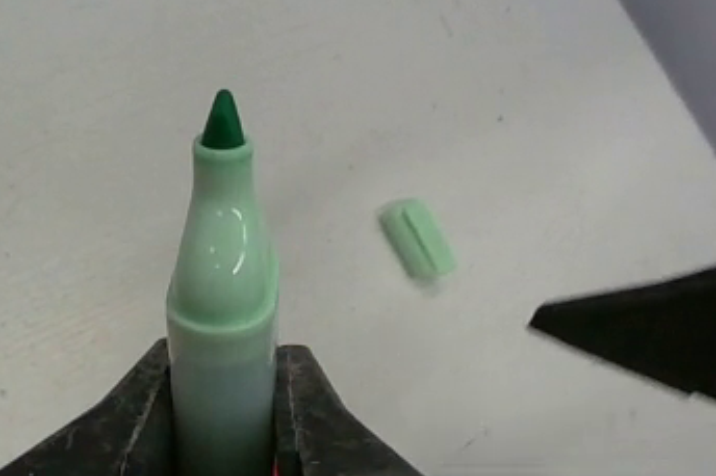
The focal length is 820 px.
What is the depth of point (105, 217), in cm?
36.8
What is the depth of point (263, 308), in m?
0.106
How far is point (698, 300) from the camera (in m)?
0.257
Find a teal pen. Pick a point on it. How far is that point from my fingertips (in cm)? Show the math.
Where the fingertips would meet: pixel (233, 362), depth ≈ 14.9 cm
Teal pen: pixel (225, 277), depth ≈ 10.1 cm
Ahead = object depth − fingertip depth = 10.1 − 14.9 = -4.8 cm
Right of the fingertips ≈ 0.1 cm
Down from the fingertips ≈ -1.6 cm
Total distance = √(ahead² + right² + down²) = √((-4.8)² + 0.1² + (-1.6)²) = 5.1 cm
